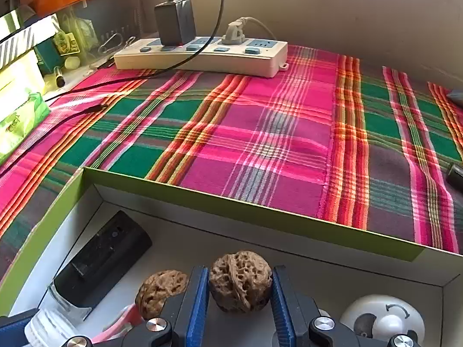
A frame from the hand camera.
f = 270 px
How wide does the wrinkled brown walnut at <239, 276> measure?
about 26 mm

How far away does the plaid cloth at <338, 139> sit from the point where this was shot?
about 206 mm

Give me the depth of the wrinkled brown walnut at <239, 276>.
about 109 mm

